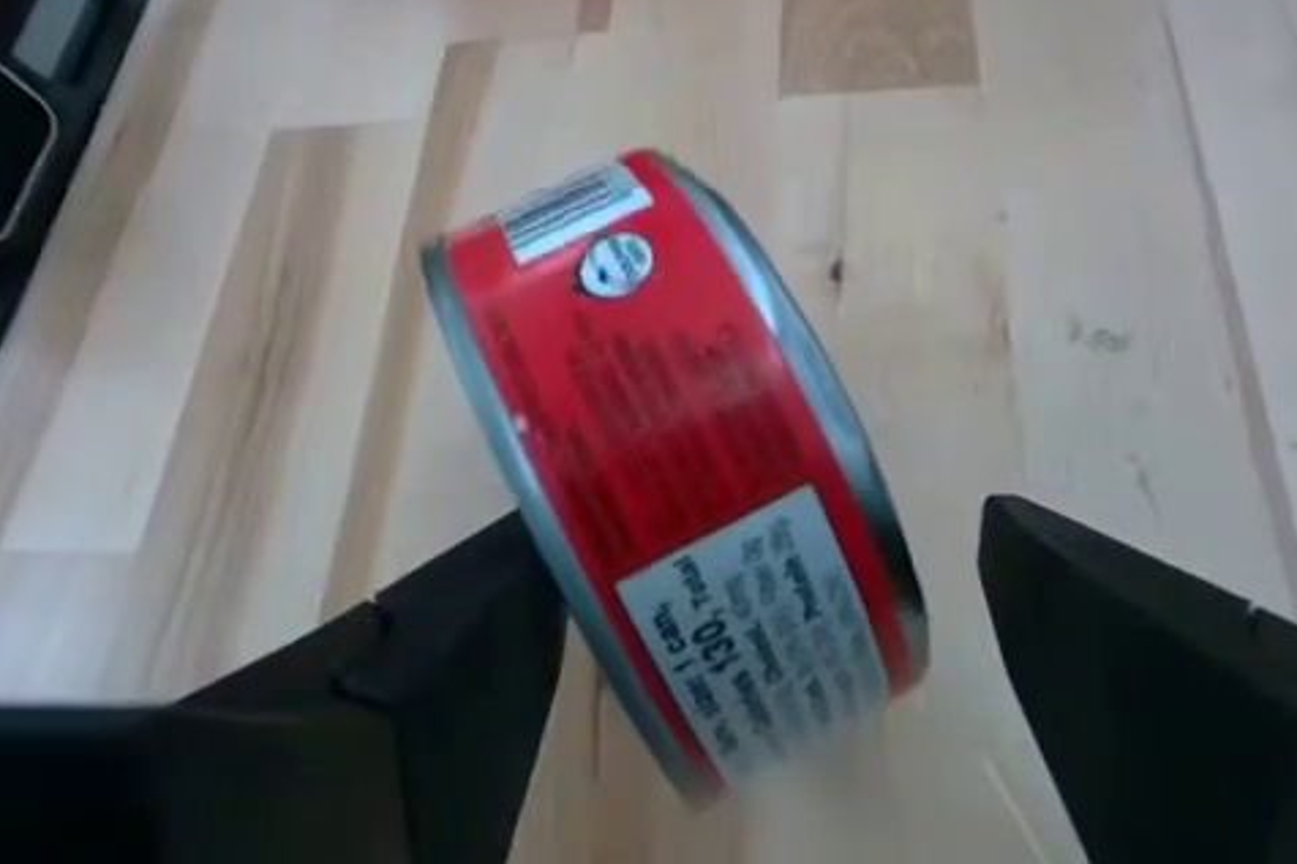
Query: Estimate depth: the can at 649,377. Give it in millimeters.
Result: Estimated at 90 mm.
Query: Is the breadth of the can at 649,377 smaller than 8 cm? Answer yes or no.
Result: yes
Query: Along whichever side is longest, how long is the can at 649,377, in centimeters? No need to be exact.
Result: Maybe 7 cm.
